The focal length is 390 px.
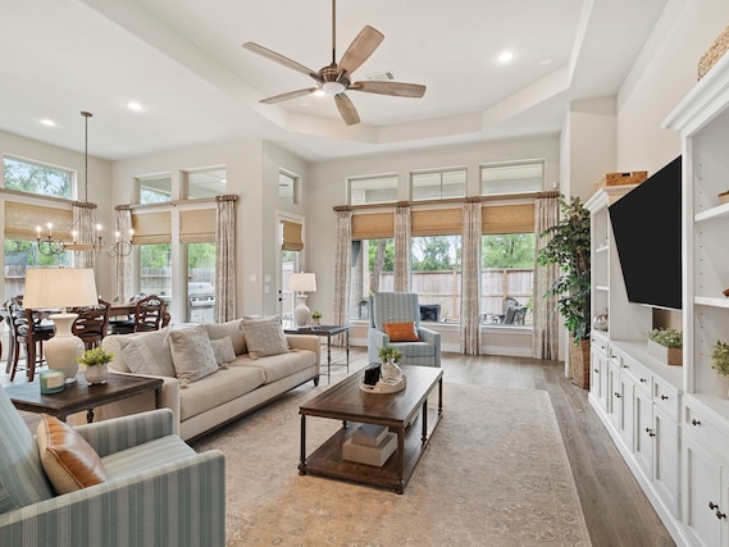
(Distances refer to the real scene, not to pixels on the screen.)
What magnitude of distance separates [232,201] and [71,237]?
3079mm

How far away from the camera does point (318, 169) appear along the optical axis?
24.8ft

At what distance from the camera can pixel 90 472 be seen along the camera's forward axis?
1.36m

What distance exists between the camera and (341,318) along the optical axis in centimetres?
717

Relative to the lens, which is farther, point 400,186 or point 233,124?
point 400,186

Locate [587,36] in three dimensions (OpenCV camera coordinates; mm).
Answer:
(2071, -2200, 3526)

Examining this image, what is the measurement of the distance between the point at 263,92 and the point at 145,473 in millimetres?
5115

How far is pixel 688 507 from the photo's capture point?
5.90 ft

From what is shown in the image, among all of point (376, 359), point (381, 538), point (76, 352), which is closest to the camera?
point (381, 538)

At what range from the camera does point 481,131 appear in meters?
5.88

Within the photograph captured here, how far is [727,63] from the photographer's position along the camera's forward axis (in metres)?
1.42

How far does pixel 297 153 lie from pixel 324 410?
553 centimetres

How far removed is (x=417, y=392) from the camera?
9.38 feet

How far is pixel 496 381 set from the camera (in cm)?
479

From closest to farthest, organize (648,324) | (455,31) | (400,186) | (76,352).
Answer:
1. (76,352)
2. (648,324)
3. (455,31)
4. (400,186)

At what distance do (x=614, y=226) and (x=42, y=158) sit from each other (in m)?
8.25

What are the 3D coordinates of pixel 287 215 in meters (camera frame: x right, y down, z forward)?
(-1.36, -1.03, 6.93)

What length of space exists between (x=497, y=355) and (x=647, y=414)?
156 inches

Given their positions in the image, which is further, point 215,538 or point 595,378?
point 595,378

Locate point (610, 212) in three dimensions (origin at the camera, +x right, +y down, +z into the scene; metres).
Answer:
(2.15, -0.54, 3.31)

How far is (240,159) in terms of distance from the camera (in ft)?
21.0

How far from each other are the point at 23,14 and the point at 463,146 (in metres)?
5.54

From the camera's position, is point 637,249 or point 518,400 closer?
point 637,249
